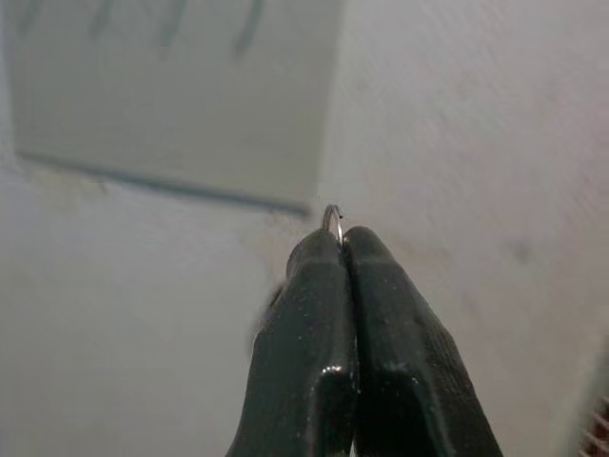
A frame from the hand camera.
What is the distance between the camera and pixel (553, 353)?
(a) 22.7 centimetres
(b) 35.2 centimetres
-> (b) 35.2 centimetres
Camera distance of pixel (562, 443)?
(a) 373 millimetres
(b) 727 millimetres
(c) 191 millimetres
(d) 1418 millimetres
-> (a) 373 millimetres
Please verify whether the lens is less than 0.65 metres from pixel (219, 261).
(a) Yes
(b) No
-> (a) Yes
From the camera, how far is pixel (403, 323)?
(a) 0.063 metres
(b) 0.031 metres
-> (a) 0.063 metres
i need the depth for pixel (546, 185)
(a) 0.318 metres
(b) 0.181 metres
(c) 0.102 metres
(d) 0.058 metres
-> (a) 0.318 metres
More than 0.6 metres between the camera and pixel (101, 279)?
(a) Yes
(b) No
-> (b) No
